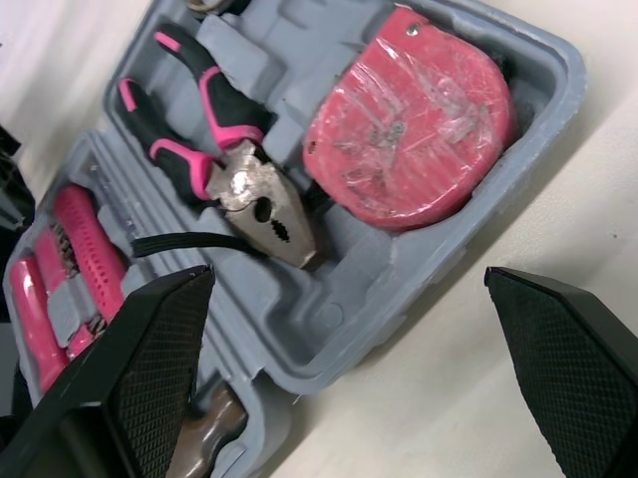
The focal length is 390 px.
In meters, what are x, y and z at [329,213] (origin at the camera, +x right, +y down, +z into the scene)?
(0.003, -0.007, 0.135)

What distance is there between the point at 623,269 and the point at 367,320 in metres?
0.064

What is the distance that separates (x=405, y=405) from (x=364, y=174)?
7.1cm

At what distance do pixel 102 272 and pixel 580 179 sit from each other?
196mm

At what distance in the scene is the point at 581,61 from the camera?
9.2 centimetres

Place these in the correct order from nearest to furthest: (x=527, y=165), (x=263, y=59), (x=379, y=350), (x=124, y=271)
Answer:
(x=527, y=165)
(x=379, y=350)
(x=263, y=59)
(x=124, y=271)

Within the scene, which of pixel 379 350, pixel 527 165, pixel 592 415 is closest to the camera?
pixel 592 415

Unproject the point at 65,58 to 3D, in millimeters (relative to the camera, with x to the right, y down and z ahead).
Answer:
(-200, -137, 310)

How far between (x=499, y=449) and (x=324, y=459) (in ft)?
0.188

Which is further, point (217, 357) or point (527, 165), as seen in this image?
point (217, 357)

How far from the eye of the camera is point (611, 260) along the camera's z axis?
3.72 inches

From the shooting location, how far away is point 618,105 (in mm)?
99

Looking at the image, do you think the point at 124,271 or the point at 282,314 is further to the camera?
the point at 124,271

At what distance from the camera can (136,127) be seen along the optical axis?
0.621ft

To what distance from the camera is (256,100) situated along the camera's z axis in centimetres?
15.8

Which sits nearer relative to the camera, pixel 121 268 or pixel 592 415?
pixel 592 415

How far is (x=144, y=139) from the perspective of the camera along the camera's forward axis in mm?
185

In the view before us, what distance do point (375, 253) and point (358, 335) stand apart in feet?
0.085

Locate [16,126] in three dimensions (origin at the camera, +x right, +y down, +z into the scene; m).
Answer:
(-0.268, -0.093, 0.348)

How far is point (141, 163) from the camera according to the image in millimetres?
192

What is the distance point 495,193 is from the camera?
0.317 feet

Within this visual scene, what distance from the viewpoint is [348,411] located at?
0.128m

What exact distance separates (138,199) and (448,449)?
16.6cm
